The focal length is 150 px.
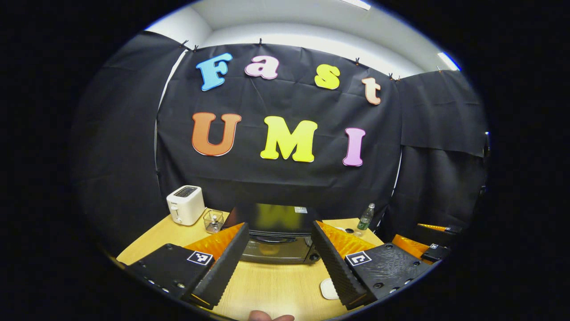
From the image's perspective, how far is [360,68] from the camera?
0.76 m

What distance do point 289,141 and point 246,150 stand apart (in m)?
0.26

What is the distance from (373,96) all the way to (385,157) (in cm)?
50.9

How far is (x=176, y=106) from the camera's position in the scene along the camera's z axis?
2.055ft

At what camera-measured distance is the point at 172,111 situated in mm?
620

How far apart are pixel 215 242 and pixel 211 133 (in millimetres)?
794

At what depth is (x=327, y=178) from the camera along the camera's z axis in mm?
870

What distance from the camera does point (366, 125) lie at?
0.81 meters

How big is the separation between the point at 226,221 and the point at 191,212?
0.972ft

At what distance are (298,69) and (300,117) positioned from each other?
0.40 metres

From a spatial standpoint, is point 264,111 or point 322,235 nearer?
point 322,235

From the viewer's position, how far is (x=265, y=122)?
0.81m

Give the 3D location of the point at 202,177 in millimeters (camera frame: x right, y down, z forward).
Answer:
(-483, 90, 725)

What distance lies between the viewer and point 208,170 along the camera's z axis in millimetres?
734

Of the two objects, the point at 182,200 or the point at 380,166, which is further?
the point at 380,166

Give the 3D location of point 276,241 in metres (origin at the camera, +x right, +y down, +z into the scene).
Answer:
(-0.022, 0.226, 0.317)

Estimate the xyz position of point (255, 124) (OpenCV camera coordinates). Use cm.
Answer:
(-17.6, -26.6, 79.4)

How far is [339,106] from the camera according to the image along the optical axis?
0.83 m

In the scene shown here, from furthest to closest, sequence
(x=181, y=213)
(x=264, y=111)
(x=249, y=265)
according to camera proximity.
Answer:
(x=264, y=111) → (x=181, y=213) → (x=249, y=265)

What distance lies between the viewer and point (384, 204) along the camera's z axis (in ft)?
2.79

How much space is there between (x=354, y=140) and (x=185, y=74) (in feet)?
4.20

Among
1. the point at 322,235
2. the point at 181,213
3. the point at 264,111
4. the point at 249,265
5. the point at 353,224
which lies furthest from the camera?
the point at 264,111
